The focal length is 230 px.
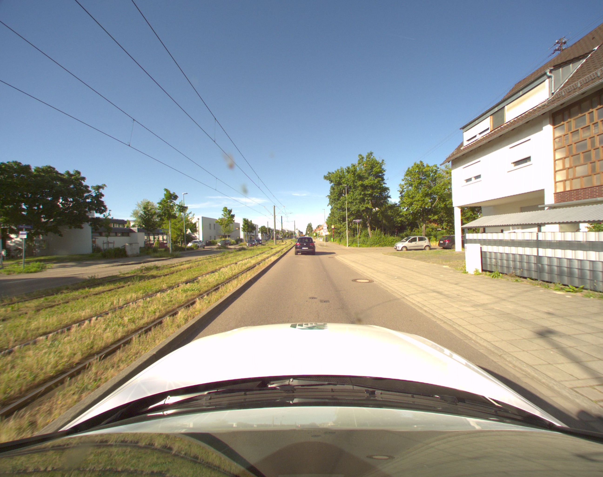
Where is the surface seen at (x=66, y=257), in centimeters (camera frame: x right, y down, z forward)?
(-2319, 196, 2190)

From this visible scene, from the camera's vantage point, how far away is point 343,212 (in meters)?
33.3

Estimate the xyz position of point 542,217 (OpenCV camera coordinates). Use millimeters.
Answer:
(6111, -492, 5820)

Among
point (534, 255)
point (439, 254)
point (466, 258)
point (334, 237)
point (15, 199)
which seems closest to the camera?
point (534, 255)

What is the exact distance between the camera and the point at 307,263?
45.1 ft

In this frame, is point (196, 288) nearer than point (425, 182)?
Yes

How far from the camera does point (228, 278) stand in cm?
864

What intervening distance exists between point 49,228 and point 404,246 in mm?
36177

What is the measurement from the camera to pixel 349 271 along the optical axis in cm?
1024

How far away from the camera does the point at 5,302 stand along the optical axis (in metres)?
6.15

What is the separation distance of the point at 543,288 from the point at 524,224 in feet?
5.73

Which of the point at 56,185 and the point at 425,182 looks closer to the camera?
the point at 56,185

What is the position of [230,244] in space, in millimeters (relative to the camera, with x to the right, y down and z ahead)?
(-17918, 1656, 54010)

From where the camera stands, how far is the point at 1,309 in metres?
5.58

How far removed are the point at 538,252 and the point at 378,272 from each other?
4.85 m

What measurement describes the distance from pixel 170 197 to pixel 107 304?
20938 mm

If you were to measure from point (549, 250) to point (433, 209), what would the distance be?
28.4 m

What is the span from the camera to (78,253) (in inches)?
1062

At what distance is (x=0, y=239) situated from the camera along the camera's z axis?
16.3 metres

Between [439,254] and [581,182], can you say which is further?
[439,254]

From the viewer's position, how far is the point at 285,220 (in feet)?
201

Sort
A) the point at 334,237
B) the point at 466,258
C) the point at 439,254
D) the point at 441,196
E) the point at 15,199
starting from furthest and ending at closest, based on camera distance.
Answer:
1. the point at 334,237
2. the point at 441,196
3. the point at 15,199
4. the point at 439,254
5. the point at 466,258

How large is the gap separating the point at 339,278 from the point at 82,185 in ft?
96.0
